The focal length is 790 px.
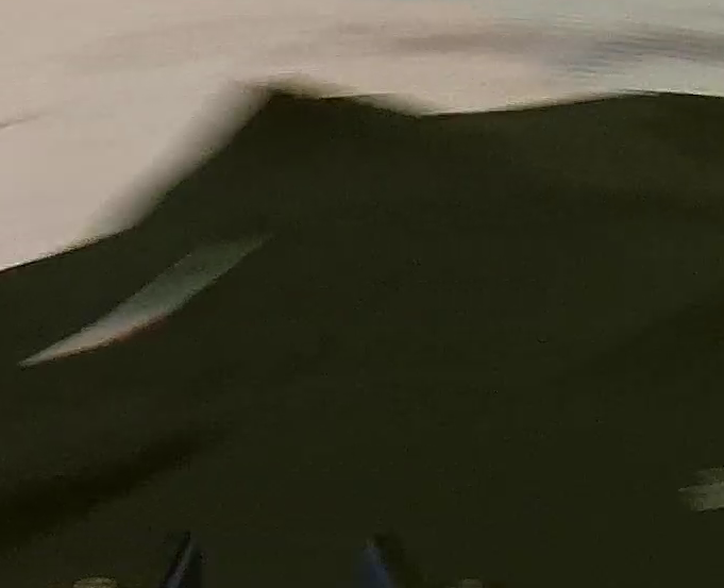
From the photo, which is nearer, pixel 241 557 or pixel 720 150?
pixel 241 557

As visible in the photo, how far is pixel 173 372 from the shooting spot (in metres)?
0.24

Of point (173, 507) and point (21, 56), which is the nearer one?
point (173, 507)

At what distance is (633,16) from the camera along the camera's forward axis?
1.318ft

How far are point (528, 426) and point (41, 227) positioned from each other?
197mm

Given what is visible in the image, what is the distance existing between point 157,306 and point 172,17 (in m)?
0.21

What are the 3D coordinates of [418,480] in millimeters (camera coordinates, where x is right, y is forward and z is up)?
(16, 221, -53)

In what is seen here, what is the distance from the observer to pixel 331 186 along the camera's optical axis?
28.8 cm

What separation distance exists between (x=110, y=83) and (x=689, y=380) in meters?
0.28

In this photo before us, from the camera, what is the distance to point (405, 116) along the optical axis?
309mm

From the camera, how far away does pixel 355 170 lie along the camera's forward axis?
292 millimetres

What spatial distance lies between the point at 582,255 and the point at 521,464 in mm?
86

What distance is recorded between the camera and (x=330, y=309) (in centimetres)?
25.8

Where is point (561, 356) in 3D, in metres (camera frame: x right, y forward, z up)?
(0.064, 0.248, -0.019)

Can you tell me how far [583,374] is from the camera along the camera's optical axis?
0.24 m

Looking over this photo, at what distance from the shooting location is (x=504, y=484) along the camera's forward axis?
22.1 centimetres
